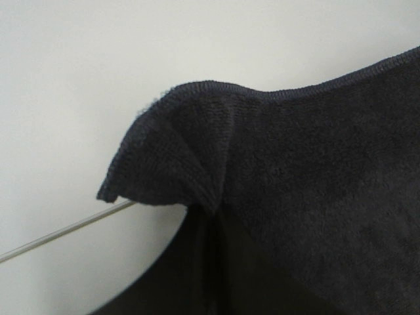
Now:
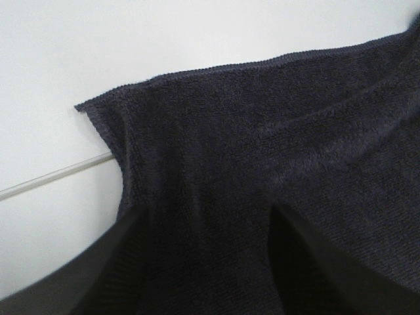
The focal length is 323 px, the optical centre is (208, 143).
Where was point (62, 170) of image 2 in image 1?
[67, 232]
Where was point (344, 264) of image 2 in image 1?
on the gripper
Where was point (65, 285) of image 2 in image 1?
on the gripper
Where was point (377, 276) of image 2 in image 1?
on the gripper
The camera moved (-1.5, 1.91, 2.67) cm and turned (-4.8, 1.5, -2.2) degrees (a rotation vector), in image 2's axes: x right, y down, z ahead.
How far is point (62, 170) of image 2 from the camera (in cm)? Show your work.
In image 1: (67, 232)
Lens distortion: small
Without the rotation = (67, 232) rotated by (4.8, -1.5, 2.2) degrees = (57, 199)
Disparity in y = 199 − 170 = 29 px
Pixels from centre = 199 − 143 = 56 px
Depth = (focal length × move down − pixels from centre × move ahead) ÷ disparity = (323 × 1.91 − 56 × 2.67) ÷ 29 = (616.93 − 149.52) ÷ 29 = 467.41 ÷ 29 = 16.1 cm
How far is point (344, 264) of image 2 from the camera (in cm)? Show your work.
In image 1: it moves with the camera, so can't triangulate
Depth by eye ≈ 7.9 cm
